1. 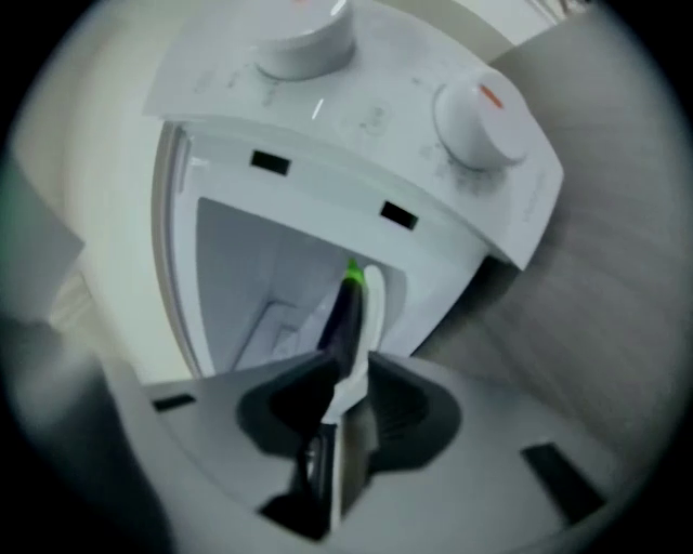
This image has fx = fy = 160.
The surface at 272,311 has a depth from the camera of 0.381 meters.
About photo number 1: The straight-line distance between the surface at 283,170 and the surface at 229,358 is 0.272 meters.
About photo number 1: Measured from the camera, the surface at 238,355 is 0.237 meters away.
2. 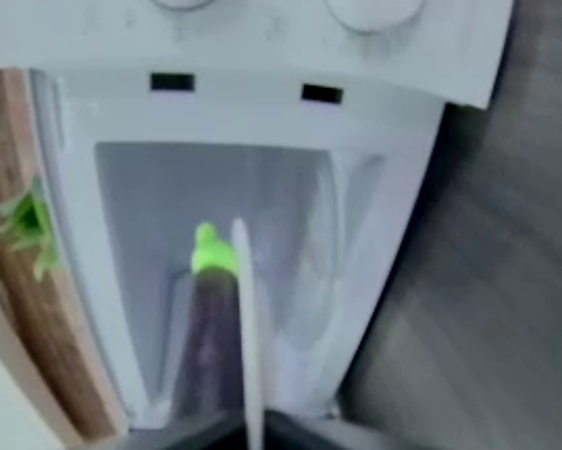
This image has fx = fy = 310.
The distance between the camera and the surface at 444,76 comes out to 0.141 meters.
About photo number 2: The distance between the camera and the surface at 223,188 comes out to 0.443 meters.
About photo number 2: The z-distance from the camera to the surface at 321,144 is 0.181 meters.
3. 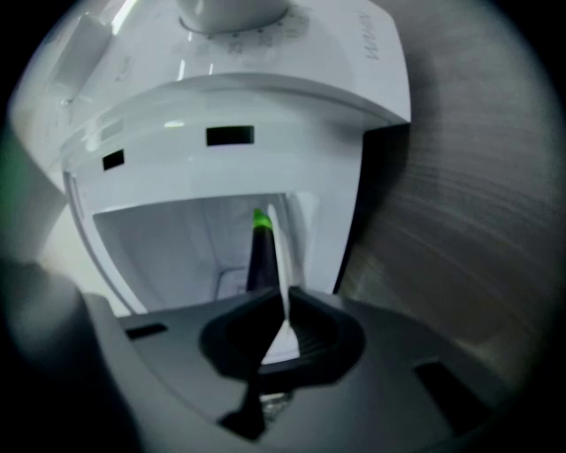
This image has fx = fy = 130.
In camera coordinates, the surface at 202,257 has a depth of 0.295 meters.
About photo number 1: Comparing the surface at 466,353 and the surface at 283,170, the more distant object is the surface at 466,353.
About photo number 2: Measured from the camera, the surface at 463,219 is 0.186 meters away.
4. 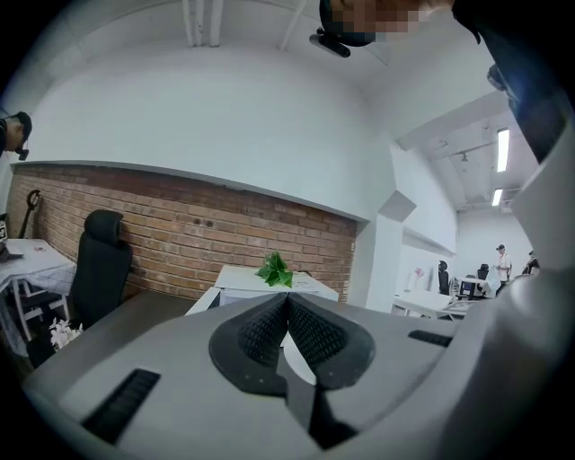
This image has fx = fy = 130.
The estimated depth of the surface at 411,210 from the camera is 0.916 meters.
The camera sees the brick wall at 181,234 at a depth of 0.619 meters.
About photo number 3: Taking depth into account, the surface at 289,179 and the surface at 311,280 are 0.093 meters apart.
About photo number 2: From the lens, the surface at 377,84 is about 0.168 meters away.
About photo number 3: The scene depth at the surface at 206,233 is 0.320 meters.
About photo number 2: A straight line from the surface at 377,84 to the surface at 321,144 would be 0.046 meters long.
